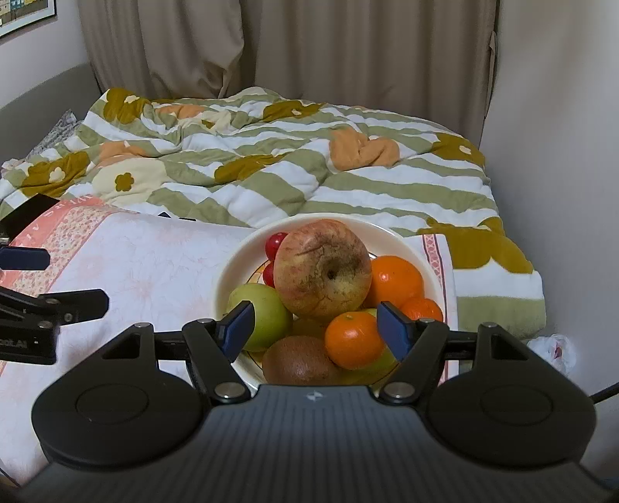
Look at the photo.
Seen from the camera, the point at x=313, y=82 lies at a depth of 124 centimetres.
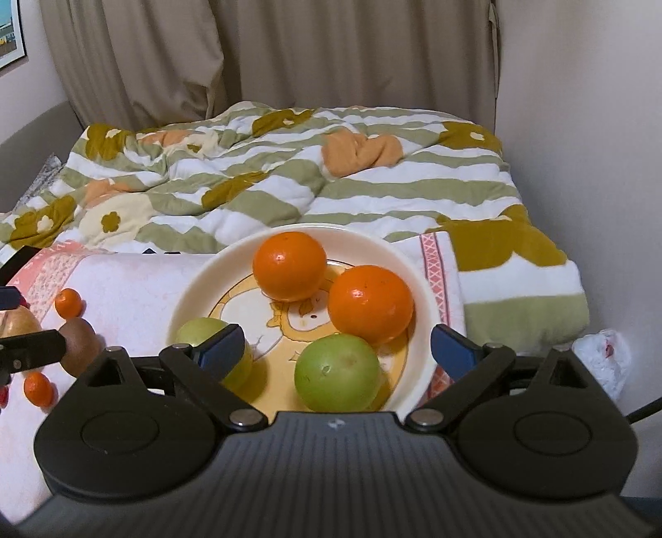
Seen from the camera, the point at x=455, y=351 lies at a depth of 11 centimetres.
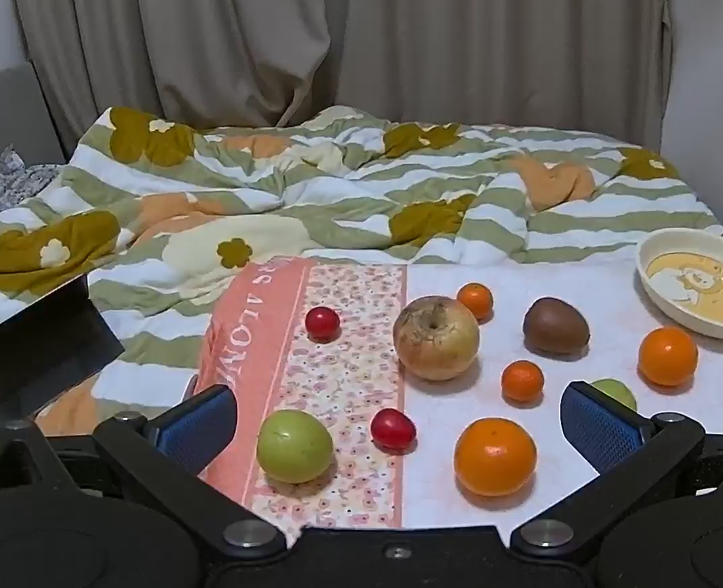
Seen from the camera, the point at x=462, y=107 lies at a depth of 157 centimetres.
